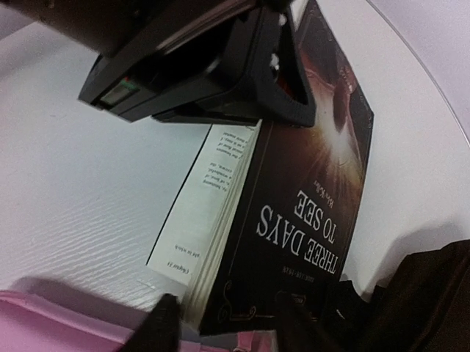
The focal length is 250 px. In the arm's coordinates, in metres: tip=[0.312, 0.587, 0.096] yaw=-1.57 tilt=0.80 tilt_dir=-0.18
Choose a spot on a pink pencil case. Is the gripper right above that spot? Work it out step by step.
Pink pencil case: at (51, 331)
Where the gripper would land: (235, 303)
Error right in the image: about -0.116 m
Error up in the image: about -0.045 m
Image right, in the arm's axes = (cos(yaw), sin(yaw)) = (cos(-1.57), sin(-1.57)) = (0.001, -1.000)
Image up, in the arm's axes = (-sin(yaw), cos(yaw)) = (1.000, 0.001)
Move = error right * image right + error up * image up = -0.116 * (0.001, -1.000) + (-0.045) * (1.000, 0.001) = (-0.045, 0.116) m
New position = tip + move = (0.312, 0.587) + (-0.045, 0.116) = (0.267, 0.703) m
Length of the move = sqrt((-0.045)^2 + 0.116^2) = 0.124 m
Lined up (within 0.02 m)? 0.124 >= 0.02, so no
